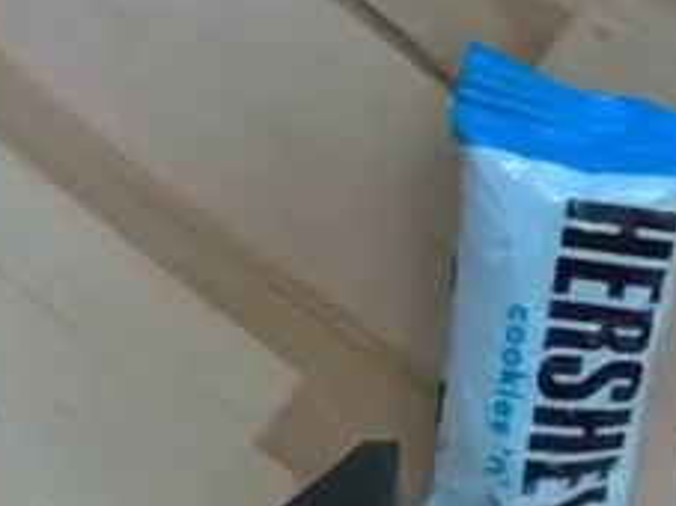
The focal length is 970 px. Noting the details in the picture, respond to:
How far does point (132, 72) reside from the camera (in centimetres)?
13.9

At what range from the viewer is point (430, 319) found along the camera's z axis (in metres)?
0.13

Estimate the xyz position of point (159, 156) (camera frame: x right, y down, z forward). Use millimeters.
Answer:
(-24, -13, 140)

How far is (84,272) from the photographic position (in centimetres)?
14.5

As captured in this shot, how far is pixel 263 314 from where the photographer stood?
140 millimetres

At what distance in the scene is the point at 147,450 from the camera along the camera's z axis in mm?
147

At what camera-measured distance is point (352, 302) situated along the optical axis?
13.7 centimetres

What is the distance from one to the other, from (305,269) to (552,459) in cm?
4.4

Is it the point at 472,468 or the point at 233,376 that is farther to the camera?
the point at 233,376

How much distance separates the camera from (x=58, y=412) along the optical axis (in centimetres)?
15.0

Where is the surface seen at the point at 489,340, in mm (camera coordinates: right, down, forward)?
(19, 11, 116)

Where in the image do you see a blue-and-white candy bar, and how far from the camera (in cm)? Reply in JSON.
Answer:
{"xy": [567, 367], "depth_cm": 11.5}

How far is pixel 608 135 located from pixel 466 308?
27 millimetres

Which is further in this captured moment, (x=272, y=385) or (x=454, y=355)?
(x=272, y=385)

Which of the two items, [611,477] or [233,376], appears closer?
[611,477]

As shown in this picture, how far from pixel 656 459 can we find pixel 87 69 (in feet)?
0.31

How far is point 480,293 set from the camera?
11.6cm
